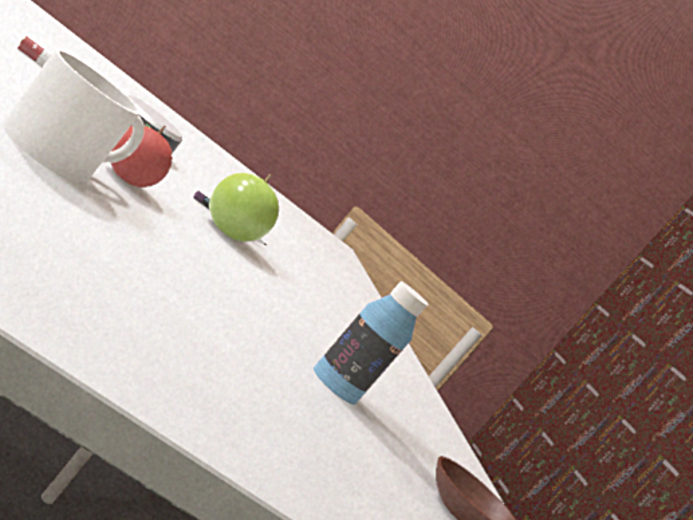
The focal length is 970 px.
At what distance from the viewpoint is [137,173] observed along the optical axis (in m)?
0.889

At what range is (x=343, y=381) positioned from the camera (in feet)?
2.644

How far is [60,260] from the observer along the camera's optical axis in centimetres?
61.0

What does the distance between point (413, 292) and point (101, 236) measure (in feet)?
0.864

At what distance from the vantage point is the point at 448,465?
0.796 meters

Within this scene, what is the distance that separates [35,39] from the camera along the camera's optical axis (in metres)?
1.210

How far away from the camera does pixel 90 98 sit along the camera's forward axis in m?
0.752

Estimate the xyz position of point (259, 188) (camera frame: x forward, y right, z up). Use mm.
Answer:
(1008, -91, 75)

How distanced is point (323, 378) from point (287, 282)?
25.8 cm

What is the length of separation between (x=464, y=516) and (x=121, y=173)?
1.425 feet

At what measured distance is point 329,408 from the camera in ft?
2.498

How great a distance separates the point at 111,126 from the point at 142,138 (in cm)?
11.5

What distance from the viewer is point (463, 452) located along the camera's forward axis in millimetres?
964

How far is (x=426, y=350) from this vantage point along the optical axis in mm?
2160

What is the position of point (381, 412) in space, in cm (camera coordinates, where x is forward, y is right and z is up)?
(86.8, 3.1, -13.6)

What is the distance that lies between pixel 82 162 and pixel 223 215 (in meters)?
0.245

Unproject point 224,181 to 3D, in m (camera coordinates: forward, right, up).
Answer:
(1.015, -0.128, 0.083)
